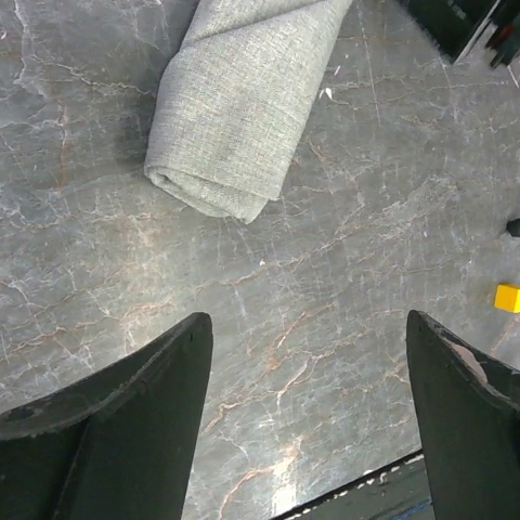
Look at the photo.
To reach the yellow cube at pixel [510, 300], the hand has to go right.
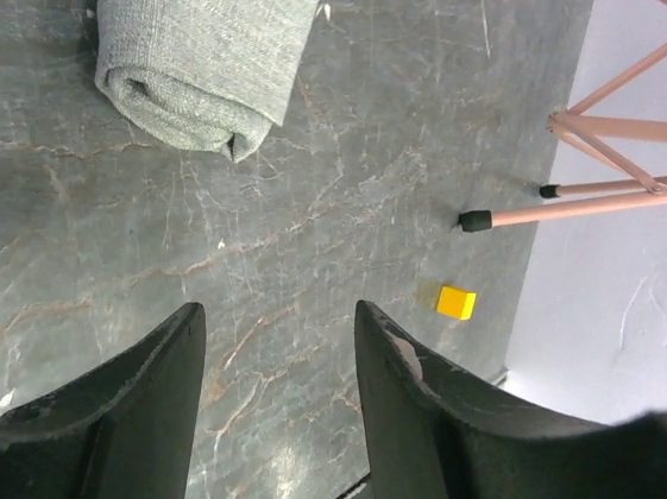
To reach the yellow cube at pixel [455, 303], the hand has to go right.
